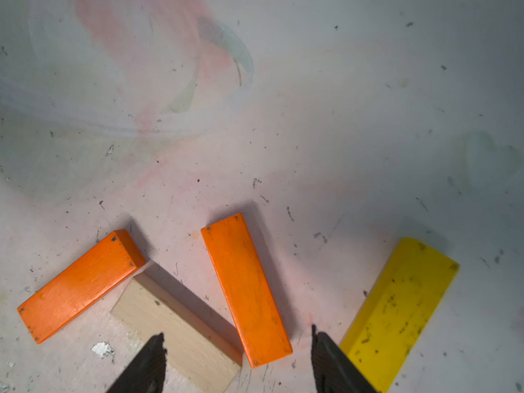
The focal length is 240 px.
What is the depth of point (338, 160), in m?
0.17
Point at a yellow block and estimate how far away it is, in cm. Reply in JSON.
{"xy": [403, 299], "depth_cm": 14.6}
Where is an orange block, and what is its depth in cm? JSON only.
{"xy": [227, 240], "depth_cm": 15.5}
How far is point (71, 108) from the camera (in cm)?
18.6
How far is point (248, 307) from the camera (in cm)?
15.5
